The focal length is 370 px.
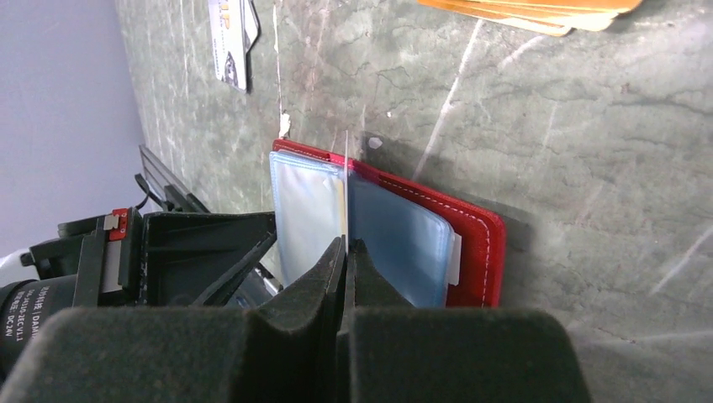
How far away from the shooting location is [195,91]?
0.334 meters

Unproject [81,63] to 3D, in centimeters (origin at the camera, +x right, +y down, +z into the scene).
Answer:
(-43.4, -21.1, 55.7)

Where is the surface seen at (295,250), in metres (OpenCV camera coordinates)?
(-0.040, 0.030, 0.217)

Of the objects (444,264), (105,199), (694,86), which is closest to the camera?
(694,86)

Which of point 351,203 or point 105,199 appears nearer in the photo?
point 351,203

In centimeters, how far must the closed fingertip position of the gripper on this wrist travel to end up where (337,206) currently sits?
2.7

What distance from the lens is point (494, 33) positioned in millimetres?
104

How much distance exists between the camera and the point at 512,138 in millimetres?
108

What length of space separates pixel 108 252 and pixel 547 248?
0.200m

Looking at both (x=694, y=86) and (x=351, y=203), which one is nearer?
(x=694, y=86)

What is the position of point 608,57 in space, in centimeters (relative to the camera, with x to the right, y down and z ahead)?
(5.8, -3.3, 8.5)

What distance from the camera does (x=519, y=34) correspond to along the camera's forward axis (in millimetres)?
99

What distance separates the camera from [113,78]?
58.9 cm

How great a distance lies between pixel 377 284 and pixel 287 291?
2.3 centimetres

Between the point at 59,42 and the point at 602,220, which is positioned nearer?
the point at 602,220

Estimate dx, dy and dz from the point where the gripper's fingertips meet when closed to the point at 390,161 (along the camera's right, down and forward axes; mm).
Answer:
(17, -35, 3)

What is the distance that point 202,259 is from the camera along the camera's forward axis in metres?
0.216

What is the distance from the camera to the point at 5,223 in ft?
1.869

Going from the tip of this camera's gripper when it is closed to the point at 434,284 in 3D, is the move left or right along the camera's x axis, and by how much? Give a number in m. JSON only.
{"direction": "right", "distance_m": 0.031}

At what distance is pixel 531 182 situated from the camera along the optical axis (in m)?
0.107

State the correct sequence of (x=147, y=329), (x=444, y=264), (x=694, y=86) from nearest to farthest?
1. (x=147, y=329)
2. (x=694, y=86)
3. (x=444, y=264)

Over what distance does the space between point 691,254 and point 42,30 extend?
0.734m

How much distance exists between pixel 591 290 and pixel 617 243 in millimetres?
16

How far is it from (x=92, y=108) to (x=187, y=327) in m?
0.718

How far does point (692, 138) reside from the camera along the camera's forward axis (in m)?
0.077

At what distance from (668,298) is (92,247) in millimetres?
232

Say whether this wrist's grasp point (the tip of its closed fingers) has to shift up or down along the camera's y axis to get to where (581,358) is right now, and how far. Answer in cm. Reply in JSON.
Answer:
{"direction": "down", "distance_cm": 2.9}
